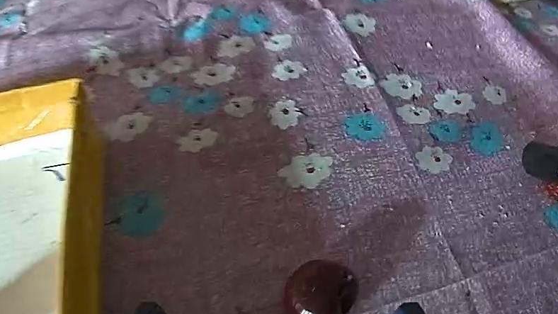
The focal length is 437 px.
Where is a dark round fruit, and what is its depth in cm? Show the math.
Position in the image: (320, 292)
Opposite edges: (283, 289), (353, 304)
Size in pixels = √((353 - 283)² + (304 - 289)²) = 72 px
Actual size ≈ 2.8 cm
Depth = focal length × actual size / size in pixels = 437 × 2.8 / 72 = 17.0 cm
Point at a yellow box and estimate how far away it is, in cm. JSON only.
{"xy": [81, 216], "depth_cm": 17.2}
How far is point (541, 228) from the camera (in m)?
0.198
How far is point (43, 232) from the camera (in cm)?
19.6
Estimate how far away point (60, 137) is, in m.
0.225
